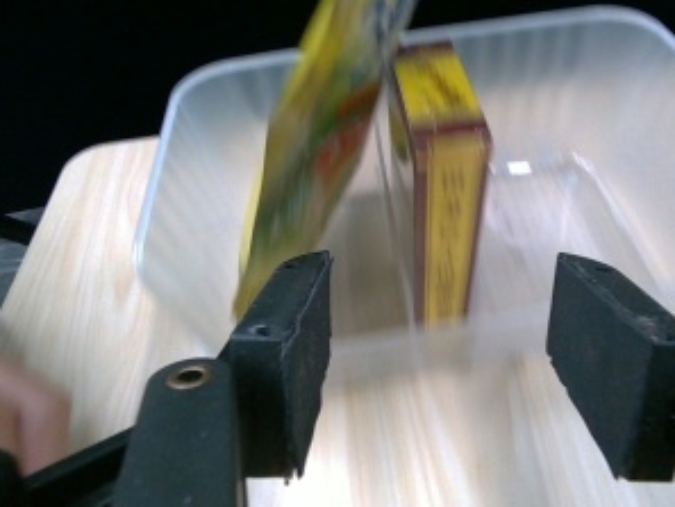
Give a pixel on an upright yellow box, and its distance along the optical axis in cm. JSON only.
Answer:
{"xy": [442, 185], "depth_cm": 15.1}

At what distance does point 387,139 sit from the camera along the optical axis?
262mm

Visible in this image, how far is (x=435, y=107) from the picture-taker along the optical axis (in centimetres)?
14.8

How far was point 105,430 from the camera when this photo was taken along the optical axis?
238mm

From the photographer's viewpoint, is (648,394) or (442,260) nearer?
(648,394)

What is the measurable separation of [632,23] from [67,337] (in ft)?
1.07

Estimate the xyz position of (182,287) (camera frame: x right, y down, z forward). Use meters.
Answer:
(-0.063, 0.014, 0.211)

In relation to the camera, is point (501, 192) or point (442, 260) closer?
point (442, 260)

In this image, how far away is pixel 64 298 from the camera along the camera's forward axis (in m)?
0.29

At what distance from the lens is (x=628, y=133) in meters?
0.24

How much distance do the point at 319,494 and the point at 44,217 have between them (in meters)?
0.26

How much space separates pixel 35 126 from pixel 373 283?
90.7 cm

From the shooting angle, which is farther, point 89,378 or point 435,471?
point 89,378

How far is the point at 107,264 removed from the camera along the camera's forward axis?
305 millimetres

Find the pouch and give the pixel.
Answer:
(326,126)

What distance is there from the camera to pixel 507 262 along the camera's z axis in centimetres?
25.9

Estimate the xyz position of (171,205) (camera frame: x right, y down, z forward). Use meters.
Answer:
(-0.069, -0.020, 0.216)

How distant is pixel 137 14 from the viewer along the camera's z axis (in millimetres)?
791

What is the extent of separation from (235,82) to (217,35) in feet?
2.15
